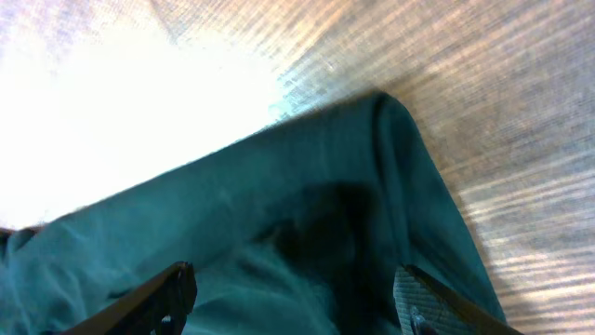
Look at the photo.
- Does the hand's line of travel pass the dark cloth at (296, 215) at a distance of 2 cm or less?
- Yes.
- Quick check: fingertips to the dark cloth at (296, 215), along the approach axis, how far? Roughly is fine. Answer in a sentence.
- In the pointing direction, the distance still to close between the jaws and the dark cloth at (296, 215) is 0.05 m.
